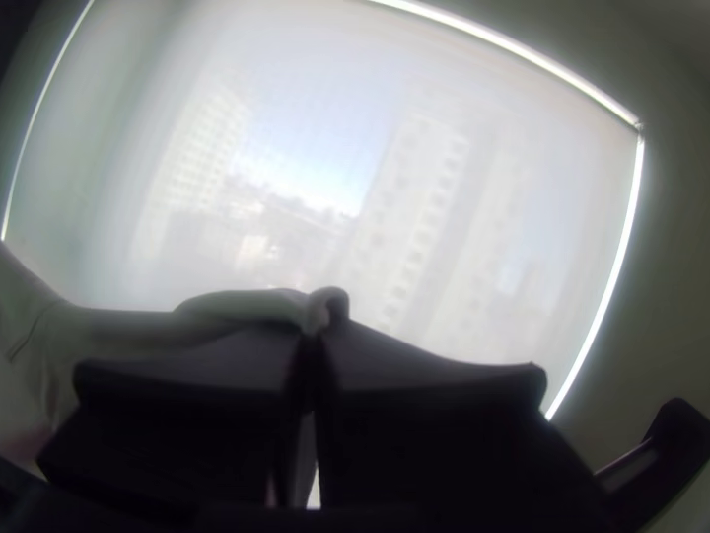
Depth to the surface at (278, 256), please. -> Approximately 72.9 centimetres.
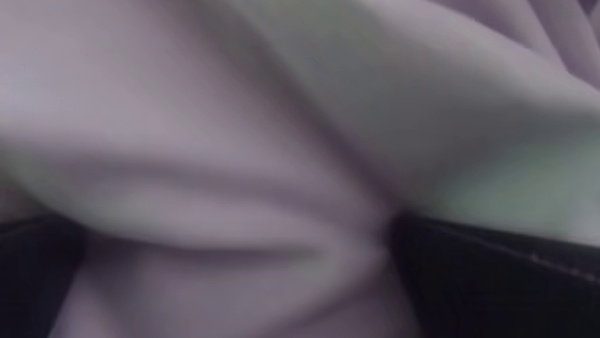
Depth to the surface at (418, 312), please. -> Approximately 9.3 centimetres.
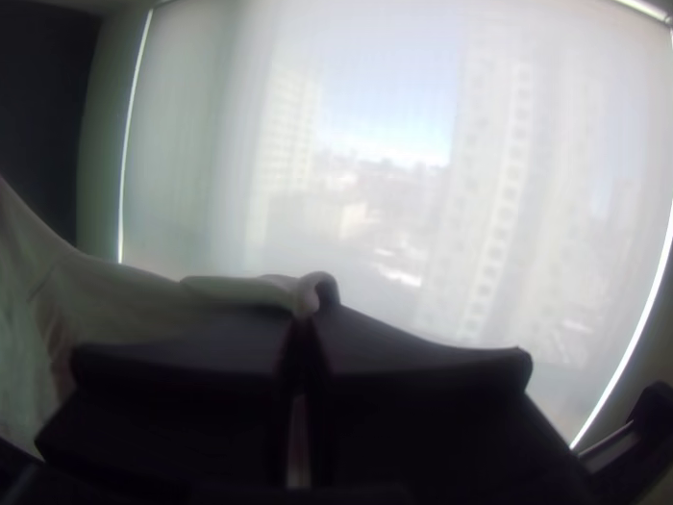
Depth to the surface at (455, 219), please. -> Approximately 74.2 centimetres.
